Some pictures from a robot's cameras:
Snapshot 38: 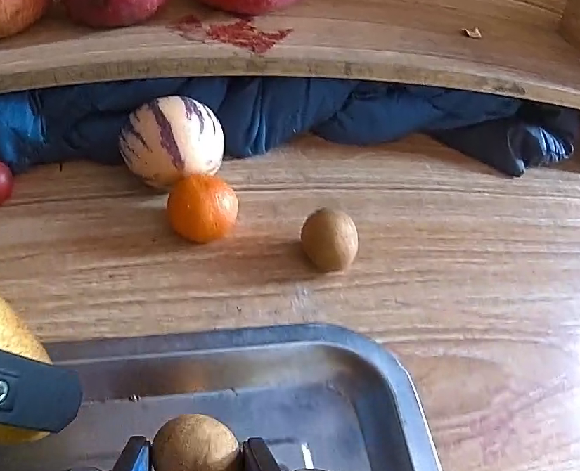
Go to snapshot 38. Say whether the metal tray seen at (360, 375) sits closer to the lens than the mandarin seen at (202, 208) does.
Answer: Yes
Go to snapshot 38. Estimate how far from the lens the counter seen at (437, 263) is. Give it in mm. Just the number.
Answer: 262
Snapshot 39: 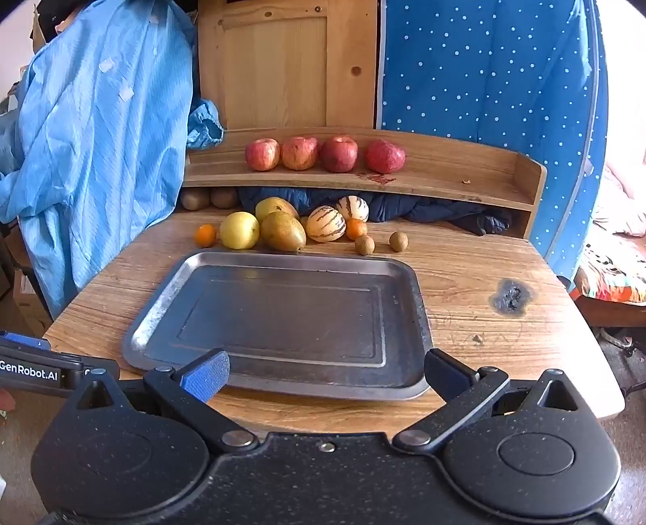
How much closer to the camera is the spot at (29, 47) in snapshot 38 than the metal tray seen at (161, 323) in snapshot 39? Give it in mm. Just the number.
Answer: 43
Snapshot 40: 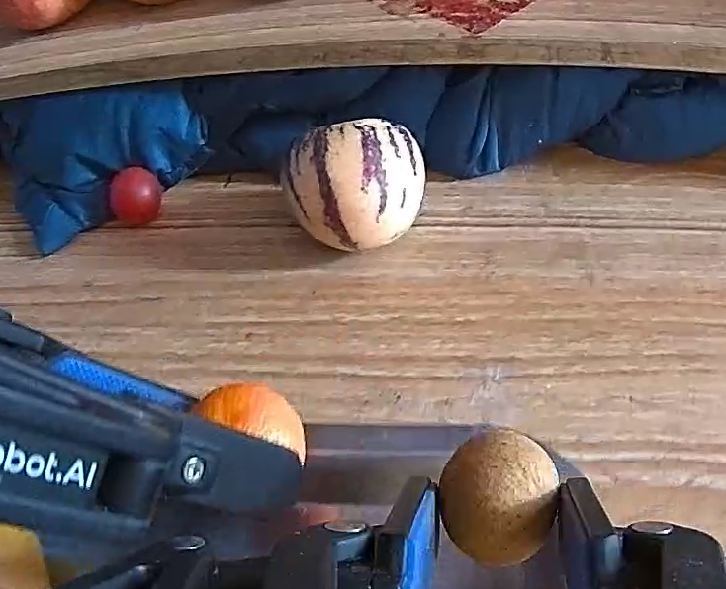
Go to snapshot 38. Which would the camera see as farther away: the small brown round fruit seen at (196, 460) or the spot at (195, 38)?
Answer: spot at (195, 38)
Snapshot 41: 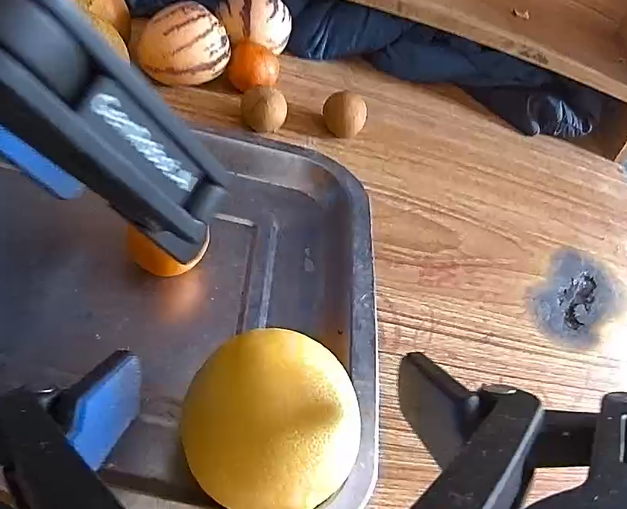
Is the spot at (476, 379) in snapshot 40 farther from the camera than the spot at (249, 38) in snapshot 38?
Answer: No
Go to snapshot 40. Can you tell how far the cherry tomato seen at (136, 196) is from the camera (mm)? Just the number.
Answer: 302
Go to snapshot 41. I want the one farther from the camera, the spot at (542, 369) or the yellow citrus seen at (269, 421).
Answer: spot at (542, 369)
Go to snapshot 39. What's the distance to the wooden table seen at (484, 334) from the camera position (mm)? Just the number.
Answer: 283
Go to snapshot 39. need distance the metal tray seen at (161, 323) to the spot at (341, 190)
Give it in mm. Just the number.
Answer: 328
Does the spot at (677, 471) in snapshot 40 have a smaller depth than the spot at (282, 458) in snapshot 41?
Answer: No
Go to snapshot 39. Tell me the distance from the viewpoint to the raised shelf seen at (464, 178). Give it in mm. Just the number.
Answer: 489
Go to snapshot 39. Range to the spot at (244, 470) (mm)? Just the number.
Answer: 46
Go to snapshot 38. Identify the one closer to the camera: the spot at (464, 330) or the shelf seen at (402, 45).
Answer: spot at (464, 330)
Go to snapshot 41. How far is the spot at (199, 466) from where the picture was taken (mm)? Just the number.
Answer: 164
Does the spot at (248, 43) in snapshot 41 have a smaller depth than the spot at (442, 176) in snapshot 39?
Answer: Yes
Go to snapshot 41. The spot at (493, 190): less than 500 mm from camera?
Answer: Yes
